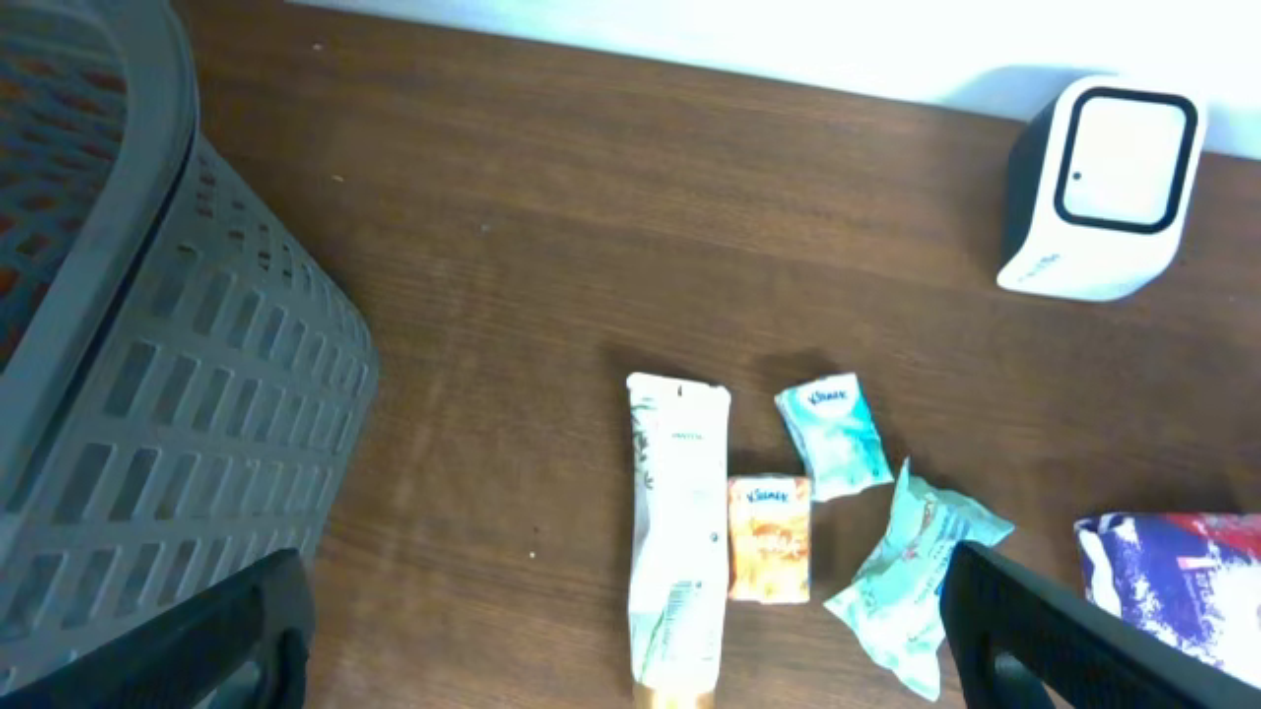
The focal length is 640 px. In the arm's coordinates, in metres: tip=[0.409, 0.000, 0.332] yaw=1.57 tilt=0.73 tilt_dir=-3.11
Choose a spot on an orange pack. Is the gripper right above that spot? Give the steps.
Orange pack: at (769, 499)
Where the gripper would land: (646, 548)
Error right in the image ≈ 0.077 m
Error up in the image ≈ 0.030 m
Image right, in the arm's axes = (cos(yaw), sin(yaw)) = (cos(1.57), sin(1.57)) = (0.001, 1.000)
Image up, in the arm's axes = (-sin(yaw), cos(yaw)) = (-1.000, 0.001)
Move = error right * image right + error up * image up = 0.077 * (0.001, 1.000) + 0.030 * (-1.000, 0.001) = (-0.030, 0.077) m
Goal = tip + move = (0.409, 0.000) + (-0.030, 0.077) = (0.379, 0.077) m
Length of the move = sqrt((-0.030)^2 + 0.077^2) = 0.083 m
Lined up (within 0.02 m)? 0.083 >= 0.02, so no
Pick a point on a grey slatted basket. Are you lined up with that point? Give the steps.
Grey slatted basket: at (190, 365)
Where the gripper would land: (646, 548)
Error right in the image ≈ -0.175 m
Error up in the image ≈ 0.069 m
Image right, in the arm's axes = (cos(yaw), sin(yaw)) = (cos(1.57), sin(1.57)) = (0.001, 1.000)
Image up, in the arm's axes = (-sin(yaw), cos(yaw)) = (-1.000, 0.001)
Move = error right * image right + error up * image up = -0.175 * (0.001, 1.000) + 0.069 * (-1.000, 0.001) = (-0.069, -0.175) m
Goal = tip + move = (0.409, 0.000) + (-0.069, -0.175) = (0.340, -0.175) m
Length of the move = sqrt((-0.069)^2 + (-0.175)^2) = 0.188 m
Lined up (within 0.02 m)? 0.188 >= 0.02, so no
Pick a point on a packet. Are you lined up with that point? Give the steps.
Packet: at (887, 607)
Where the gripper would land: (646, 548)
Error right in the image ≈ 0.140 m
Error up in the image ≈ -0.033 m
Image right, in the arm's axes = (cos(yaw), sin(yaw)) = (cos(1.57), sin(1.57)) = (0.001, 1.000)
Image up, in the arm's axes = (-sin(yaw), cos(yaw)) = (-1.000, 0.001)
Move = error right * image right + error up * image up = 0.140 * (0.001, 1.000) + (-0.033) * (-1.000, 0.001) = (0.033, 0.140) m
Goal = tip + move = (0.409, 0.000) + (0.033, 0.140) = (0.442, 0.140) m
Length of the move = sqrt(0.033^2 + 0.140^2) = 0.144 m
Lined up (within 0.02 m)? 0.144 >= 0.02, so no
